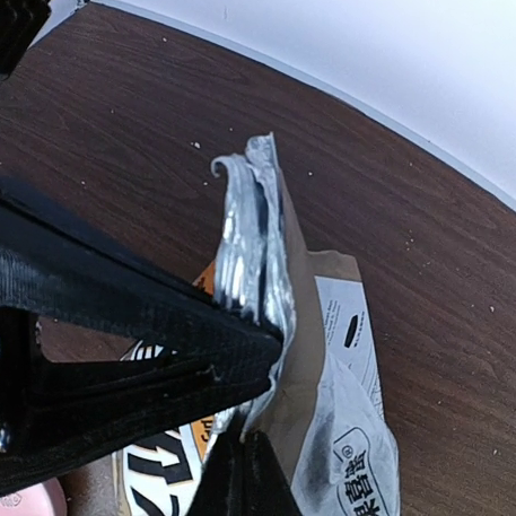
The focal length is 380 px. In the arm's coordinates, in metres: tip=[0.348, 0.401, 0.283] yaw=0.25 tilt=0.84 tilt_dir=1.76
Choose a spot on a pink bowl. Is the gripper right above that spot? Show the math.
Pink bowl: pixel (42, 499)
Where the gripper would land: (223, 417)
Error right in the picture ≈ -0.169 m
Error up in the picture ≈ -0.093 m
Picture right, in the arm's axes = (cos(yaw), sin(yaw)) = (cos(0.25), sin(0.25)) = (0.969, 0.247)
Picture up, in the arm's axes = (-sin(yaw), cos(yaw)) = (-0.247, 0.969)
Move = error right · picture right + error up · picture up = -0.169 · (0.969, 0.247) + (-0.093) · (-0.247, 0.969) = (-0.141, -0.132) m
Goal = tip + move = (0.348, 0.401) + (-0.141, -0.132) = (0.207, 0.269) m
Distance to move = √((-0.141)² + (-0.132)²) = 0.193 m
Lined up (within 0.02 m)? 0.193 ≥ 0.02, so no
